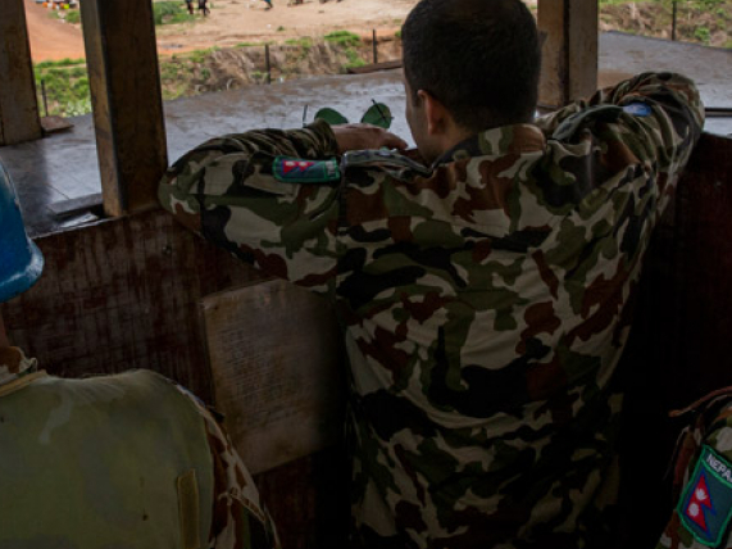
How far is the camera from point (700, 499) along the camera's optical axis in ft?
5.67

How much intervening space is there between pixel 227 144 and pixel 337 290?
1.31 feet

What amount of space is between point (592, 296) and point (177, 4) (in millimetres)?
39459

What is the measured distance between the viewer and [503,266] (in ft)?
7.33

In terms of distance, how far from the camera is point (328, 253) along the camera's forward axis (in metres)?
2.22

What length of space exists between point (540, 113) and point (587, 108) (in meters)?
0.97

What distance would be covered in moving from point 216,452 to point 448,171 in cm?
83

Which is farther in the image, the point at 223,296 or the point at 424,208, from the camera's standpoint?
the point at 223,296

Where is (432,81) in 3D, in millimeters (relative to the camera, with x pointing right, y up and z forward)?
(146, 425, 2339)

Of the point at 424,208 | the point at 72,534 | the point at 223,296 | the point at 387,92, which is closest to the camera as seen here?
the point at 72,534

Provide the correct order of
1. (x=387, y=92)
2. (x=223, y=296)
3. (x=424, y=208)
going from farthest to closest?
(x=387, y=92) → (x=223, y=296) → (x=424, y=208)

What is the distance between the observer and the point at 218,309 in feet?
8.98

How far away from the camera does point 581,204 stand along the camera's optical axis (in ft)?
7.32

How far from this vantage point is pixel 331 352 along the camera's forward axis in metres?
2.93

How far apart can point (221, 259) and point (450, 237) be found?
78 centimetres

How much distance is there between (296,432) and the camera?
2944 mm

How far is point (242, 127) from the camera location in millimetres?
3588

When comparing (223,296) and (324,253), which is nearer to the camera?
(324,253)

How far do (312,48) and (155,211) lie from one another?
2734 centimetres

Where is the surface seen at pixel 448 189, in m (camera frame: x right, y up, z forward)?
(0.17, 0.18, 2.21)

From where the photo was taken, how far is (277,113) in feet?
12.5

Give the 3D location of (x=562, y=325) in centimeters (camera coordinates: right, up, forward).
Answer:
(42, -11, 233)
